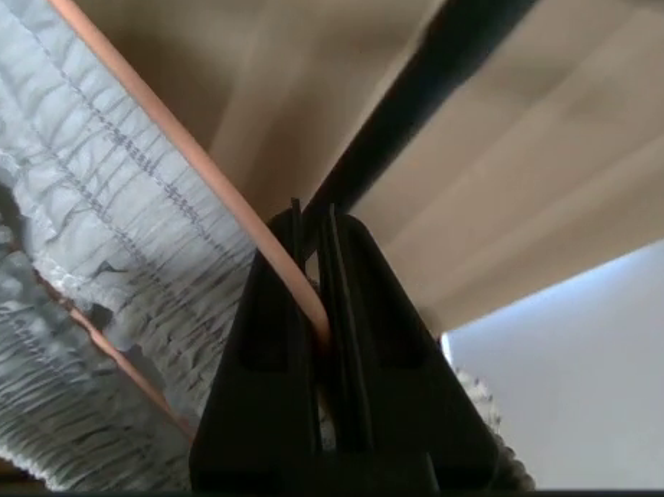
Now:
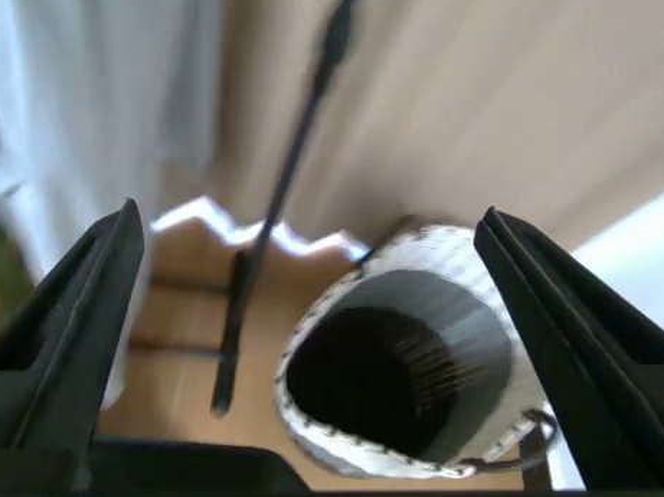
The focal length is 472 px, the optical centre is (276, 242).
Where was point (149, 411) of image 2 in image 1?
out of view
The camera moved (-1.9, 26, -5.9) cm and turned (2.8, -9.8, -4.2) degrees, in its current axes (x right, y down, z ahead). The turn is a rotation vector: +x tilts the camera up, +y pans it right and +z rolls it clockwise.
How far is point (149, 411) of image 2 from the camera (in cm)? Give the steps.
In image 1: out of view, so can't triangulate
Depth by eye ≈ 96.4 cm
